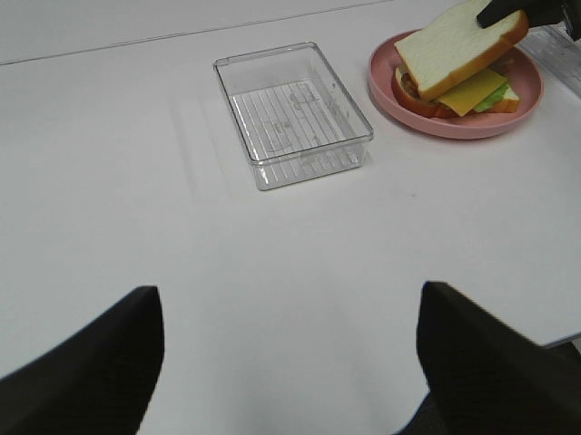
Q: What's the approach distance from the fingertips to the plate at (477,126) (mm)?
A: Roughly 389 mm.
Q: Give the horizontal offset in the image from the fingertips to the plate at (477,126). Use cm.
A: For the plate at (477,126): 21.4 cm right.
